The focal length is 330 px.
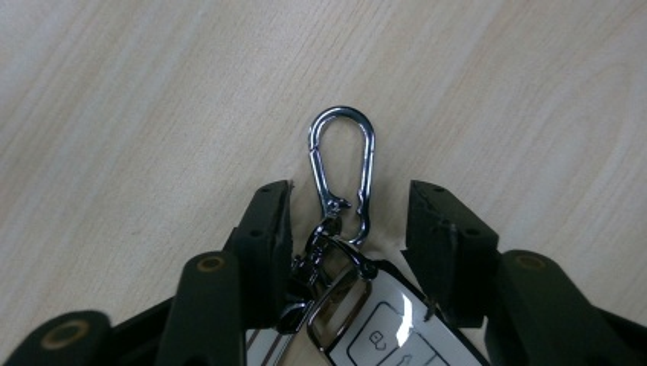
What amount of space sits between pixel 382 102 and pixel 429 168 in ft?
0.091

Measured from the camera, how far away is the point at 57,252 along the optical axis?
0.113m

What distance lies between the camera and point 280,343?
9.8 cm

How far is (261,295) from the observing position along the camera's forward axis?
0.068 m

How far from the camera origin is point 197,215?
4.46 inches

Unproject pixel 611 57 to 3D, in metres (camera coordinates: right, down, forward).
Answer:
(0.100, -0.044, 0.114)

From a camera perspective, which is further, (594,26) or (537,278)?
(594,26)

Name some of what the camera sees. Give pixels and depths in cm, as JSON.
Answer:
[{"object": "table", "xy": [153, 92], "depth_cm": 11.1}, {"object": "car key fob", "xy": [389, 324], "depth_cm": 9.9}, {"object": "chrome carabiner", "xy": [344, 163], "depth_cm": 11.4}]

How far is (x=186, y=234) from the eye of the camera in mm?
114

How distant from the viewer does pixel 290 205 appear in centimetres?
11.4

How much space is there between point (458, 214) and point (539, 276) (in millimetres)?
20

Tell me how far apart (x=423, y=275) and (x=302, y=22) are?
0.089m

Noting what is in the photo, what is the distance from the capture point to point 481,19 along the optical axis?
0.112 m

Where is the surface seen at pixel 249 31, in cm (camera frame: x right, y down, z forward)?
(-2.5, -5.1, 11.0)

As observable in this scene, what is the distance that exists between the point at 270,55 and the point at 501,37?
0.079 meters

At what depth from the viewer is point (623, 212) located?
0.385 ft

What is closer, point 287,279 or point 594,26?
point 287,279

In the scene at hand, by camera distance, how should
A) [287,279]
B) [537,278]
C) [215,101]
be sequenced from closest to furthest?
1. [537,278]
2. [287,279]
3. [215,101]
